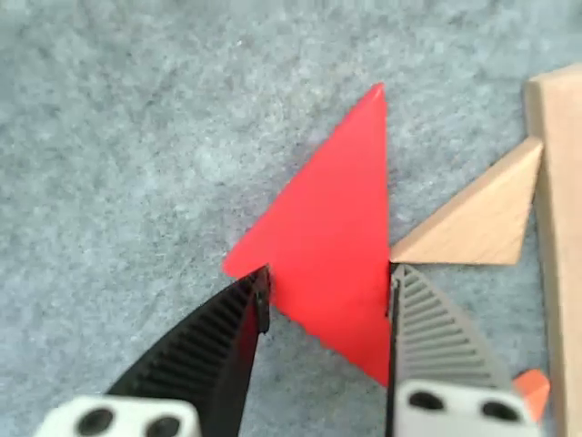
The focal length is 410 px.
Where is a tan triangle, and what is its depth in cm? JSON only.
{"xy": [477, 223], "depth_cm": 11.4}
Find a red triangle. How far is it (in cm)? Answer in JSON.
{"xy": [331, 245], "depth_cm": 11.6}
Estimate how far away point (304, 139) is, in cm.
11.1
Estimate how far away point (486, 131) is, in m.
0.109
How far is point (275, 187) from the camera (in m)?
0.116
